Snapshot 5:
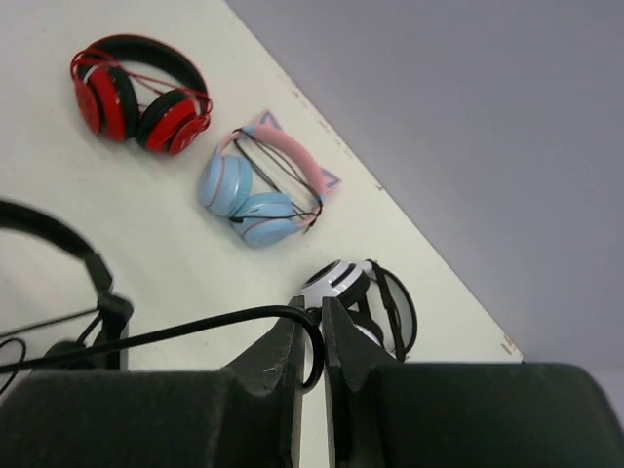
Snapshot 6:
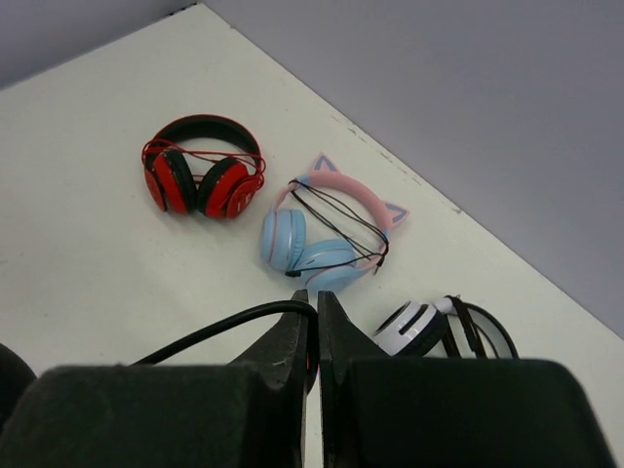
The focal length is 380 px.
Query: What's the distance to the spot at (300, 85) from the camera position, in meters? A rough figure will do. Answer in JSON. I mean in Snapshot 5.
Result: {"answer_m": 0.70}
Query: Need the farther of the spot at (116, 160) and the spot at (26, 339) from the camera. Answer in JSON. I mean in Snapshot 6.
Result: {"answer": "spot at (116, 160)"}
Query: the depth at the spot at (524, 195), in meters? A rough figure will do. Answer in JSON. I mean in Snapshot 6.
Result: {"answer_m": 0.56}
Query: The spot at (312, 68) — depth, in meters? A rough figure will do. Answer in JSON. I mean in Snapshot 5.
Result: {"answer_m": 0.67}
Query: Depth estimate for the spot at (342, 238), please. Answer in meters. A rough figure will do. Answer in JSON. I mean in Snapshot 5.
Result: {"answer_m": 0.64}
